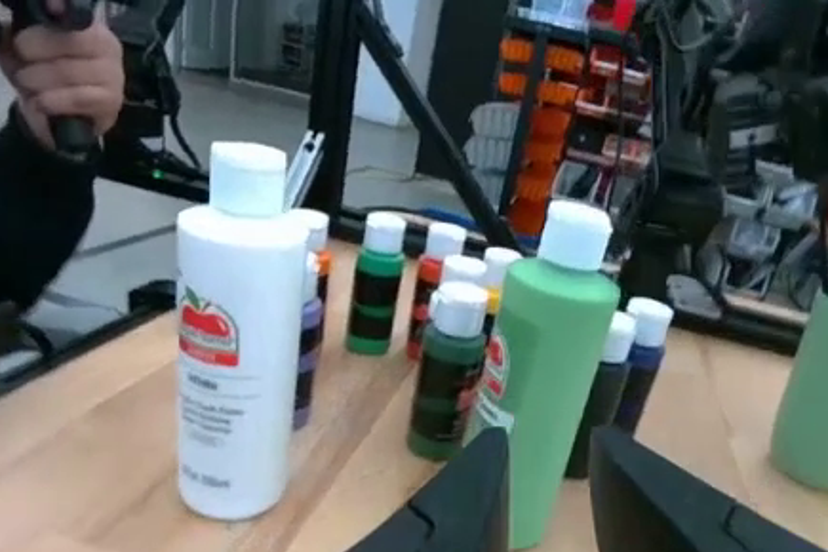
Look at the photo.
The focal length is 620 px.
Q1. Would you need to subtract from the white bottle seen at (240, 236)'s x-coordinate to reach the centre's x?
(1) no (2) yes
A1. 1

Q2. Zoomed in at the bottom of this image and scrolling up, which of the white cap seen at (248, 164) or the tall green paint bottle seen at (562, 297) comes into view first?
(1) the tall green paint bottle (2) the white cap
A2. 1

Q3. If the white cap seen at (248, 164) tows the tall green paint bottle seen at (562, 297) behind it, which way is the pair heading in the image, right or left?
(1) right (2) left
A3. 2

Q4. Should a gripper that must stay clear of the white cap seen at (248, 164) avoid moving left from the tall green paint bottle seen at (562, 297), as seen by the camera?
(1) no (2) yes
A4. 2

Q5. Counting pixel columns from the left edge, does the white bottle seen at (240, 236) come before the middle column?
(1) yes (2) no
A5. 1

